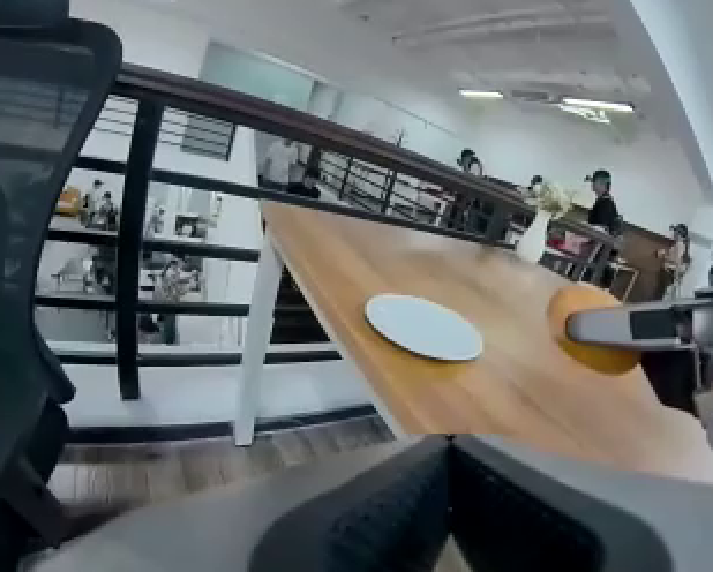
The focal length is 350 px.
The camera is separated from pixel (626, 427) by 316 mm.
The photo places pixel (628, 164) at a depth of 3897 mm.
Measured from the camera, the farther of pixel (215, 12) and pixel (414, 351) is pixel (215, 12).
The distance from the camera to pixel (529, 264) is 1143 mm.
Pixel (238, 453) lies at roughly 1065 mm from the camera.
